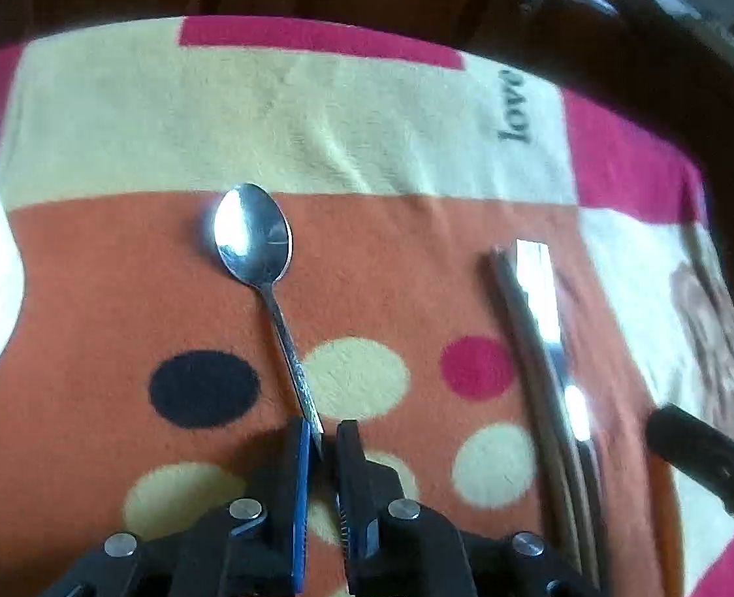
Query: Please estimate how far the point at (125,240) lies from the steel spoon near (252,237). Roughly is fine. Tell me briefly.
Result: Around 5 centimeters.
